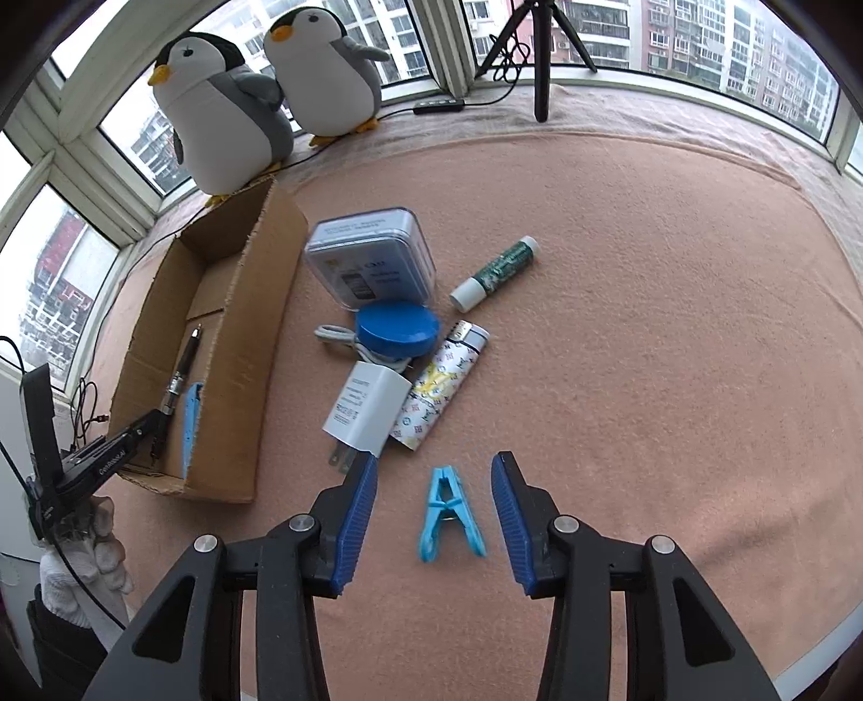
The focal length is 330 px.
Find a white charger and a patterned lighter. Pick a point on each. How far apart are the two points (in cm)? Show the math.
White charger: pixel (367, 409), depth ≈ 17.2 cm
Patterned lighter: pixel (440, 386), depth ≈ 18.7 cm
Gap across the image ≈ 4.0 cm
Depth gap = 18.7 - 17.2 = 1.5 cm
Straight-line distance = sqrt(gap across the image^2 + depth gap^2) = sqrt(4.0^2 + 1.5^2) = 4.3 cm
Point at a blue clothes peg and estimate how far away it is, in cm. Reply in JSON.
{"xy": [447, 514], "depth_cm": 16.3}
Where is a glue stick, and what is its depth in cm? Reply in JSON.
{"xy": [494, 272], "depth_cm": 20.3}
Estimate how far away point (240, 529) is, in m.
0.194
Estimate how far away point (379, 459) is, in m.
0.191
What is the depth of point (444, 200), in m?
0.260
